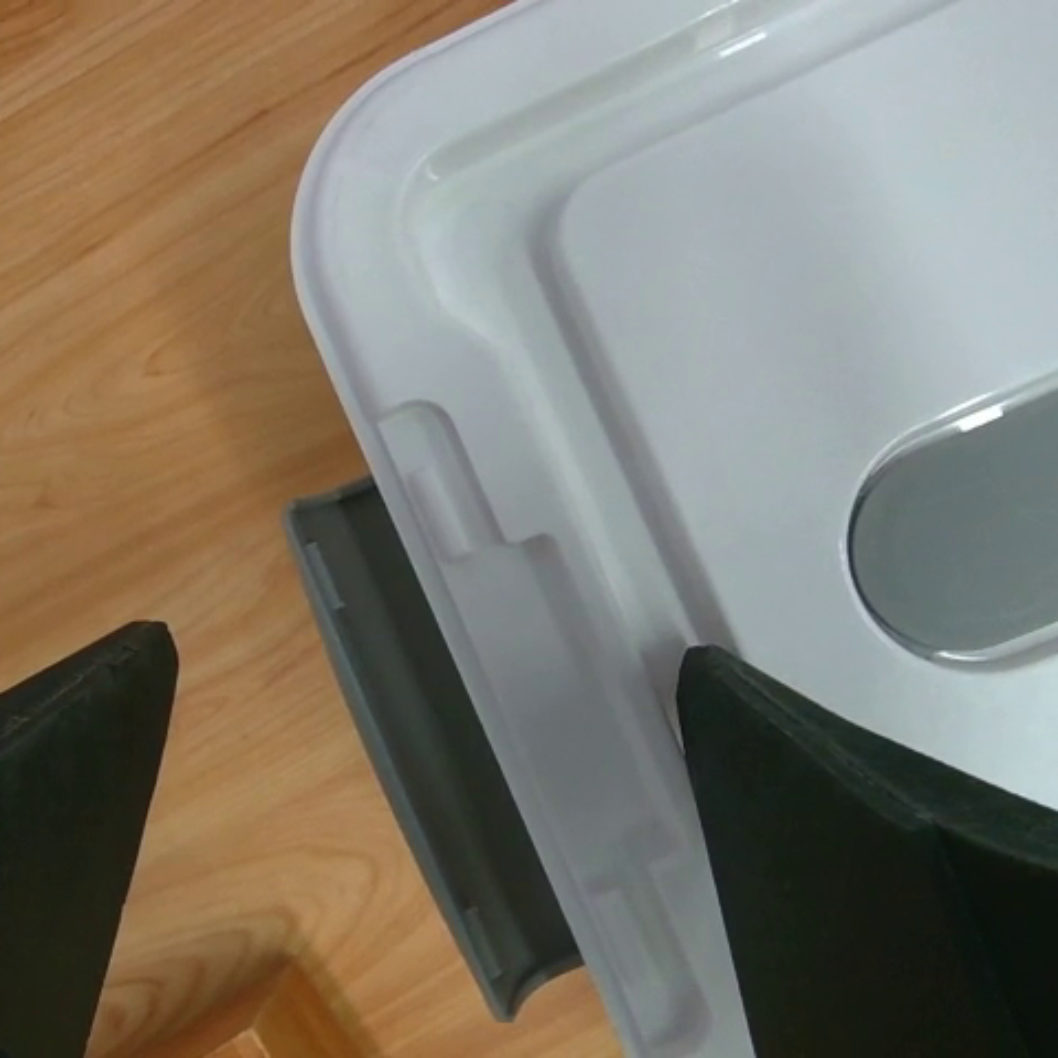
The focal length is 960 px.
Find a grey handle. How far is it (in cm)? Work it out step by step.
Location: (413, 739)
Edge pixels: (318, 497), (534, 990)
Apparent span = sqrt((534 - 318)^2 + (990 - 497)^2) = 538 px
Physical span ≈ 9.8 cm
Distance from the camera = focal length * physical span / apparent span = 960 * 9.8 / 538 = 17.5 cm
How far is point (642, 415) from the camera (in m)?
0.144
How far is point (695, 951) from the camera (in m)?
0.147
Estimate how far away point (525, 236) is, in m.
0.146
